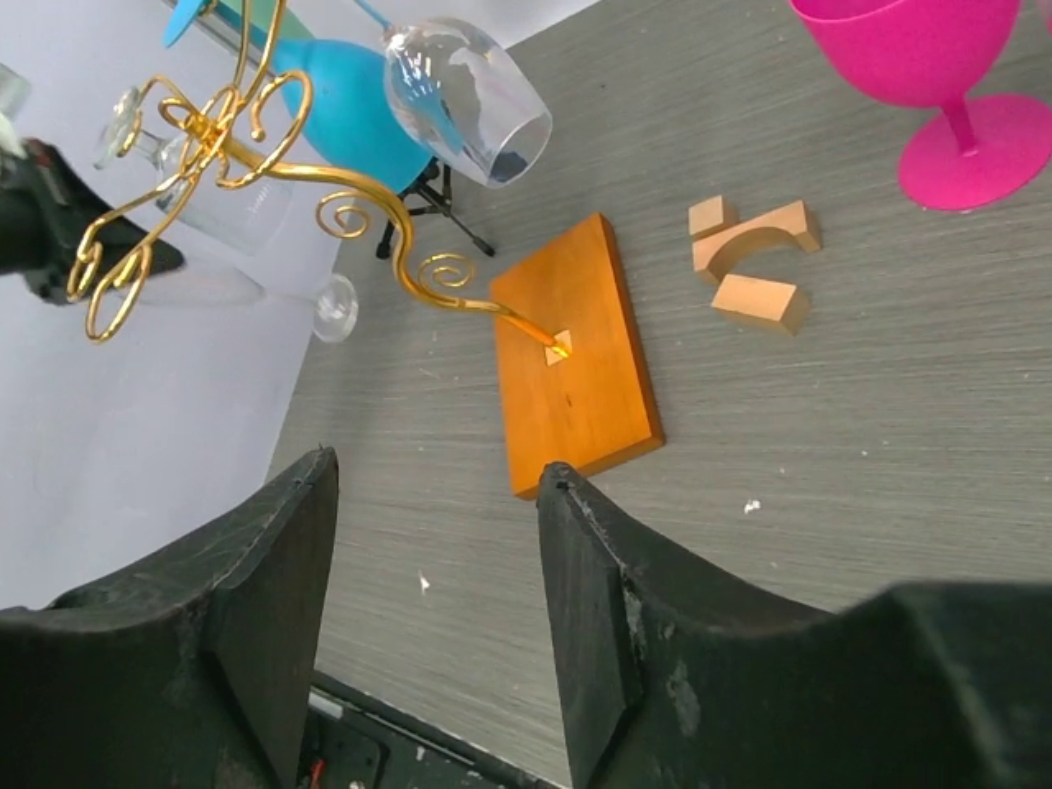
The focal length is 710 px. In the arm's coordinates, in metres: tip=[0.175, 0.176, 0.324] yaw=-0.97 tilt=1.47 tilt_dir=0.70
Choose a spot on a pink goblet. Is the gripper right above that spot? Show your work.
Pink goblet: at (911, 50)
Going straight down, the gripper lands at: (902, 674)
Gap right in the image ≈ 0.113 m
Gap up in the image ≈ 0.228 m
Image right, in the arm's axes = (cos(yaw), sin(yaw)) = (cos(-0.97), sin(-0.97)) = (0.565, -0.825)
Image up, in the arm's axes = (-sin(yaw), cos(yaw)) = (0.825, 0.565)
Move = gap right × image right + gap up × image up = 0.113 × (0.565, -0.825) + 0.228 × (0.825, 0.565) = (0.252, 0.036) m
Target = tip + move = (0.175, 0.176) + (0.252, 0.036) = (0.427, 0.212) m
Length of the move = √(0.252² + 0.036²) = 0.255 m
Lined up (within 0.02 m)? 0.255 ≥ 0.02, so no
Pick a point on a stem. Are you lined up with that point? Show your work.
Stem: at (964, 130)
Going straight down, the gripper lands at: (902, 674)
Gap right in the image ≈ 0.122 m
Gap up in the image ≈ 0.266 m
Image right, in the arm's axes = (cos(yaw), sin(yaw)) = (cos(-0.97), sin(-0.97)) = (0.565, -0.825)
Image up, in the arm's axes = (-sin(yaw), cos(yaw)) = (0.825, 0.565)
Move = gap right × image right + gap up × image up = 0.122 × (0.565, -0.825) + 0.266 × (0.825, 0.565) = (0.288, 0.050) m
Target = tip + move = (0.175, 0.176) + (0.288, 0.050) = (0.463, 0.226) m
Length of the move = √(0.288² + 0.050²) = 0.292 m
Lined up (within 0.02 m)? 0.292 ≥ 0.02, so no
